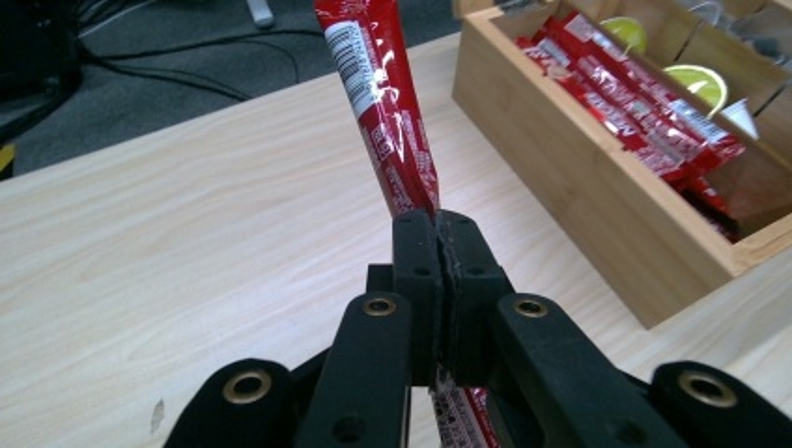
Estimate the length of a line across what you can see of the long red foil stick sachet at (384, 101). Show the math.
Physical size ≈ 1.9 cm
Edge pixels: (353, 113), (413, 92)
Apparent size = √((413 - 353)² + (113 - 92)²) = 64 px
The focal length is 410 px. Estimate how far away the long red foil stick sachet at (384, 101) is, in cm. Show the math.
Distance = focal length · physical size / apparent size = 410 · 1.9 / 64 = 12.2 cm
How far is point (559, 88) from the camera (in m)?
0.25
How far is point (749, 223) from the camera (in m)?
0.24
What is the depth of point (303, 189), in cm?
29.9
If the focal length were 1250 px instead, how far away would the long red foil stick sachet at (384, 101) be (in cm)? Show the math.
Distance = focal length · physical size / apparent size = 1250 · 1.9 / 64 = 37.1 cm
